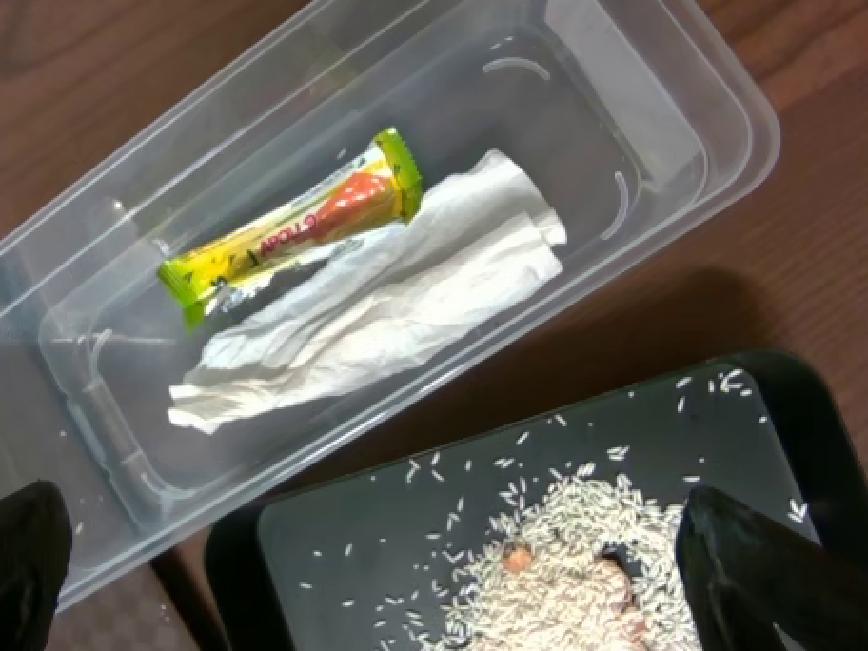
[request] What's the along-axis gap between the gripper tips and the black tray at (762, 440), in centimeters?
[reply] Roughly 15.1 centimeters
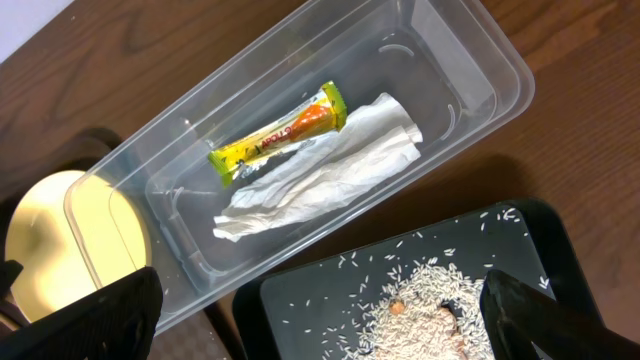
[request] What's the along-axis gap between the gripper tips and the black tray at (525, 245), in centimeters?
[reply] Roughly 15.1 centimeters
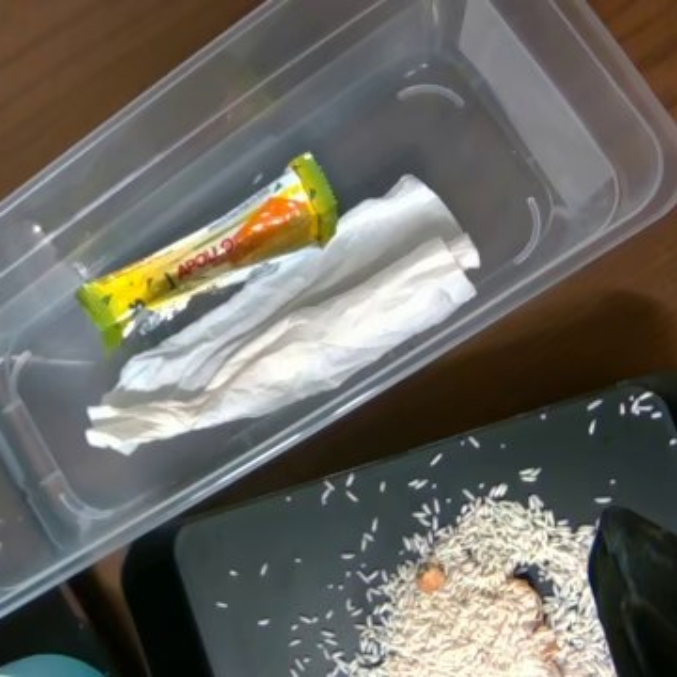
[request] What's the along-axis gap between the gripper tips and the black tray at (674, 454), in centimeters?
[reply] Roughly 15.2 centimeters
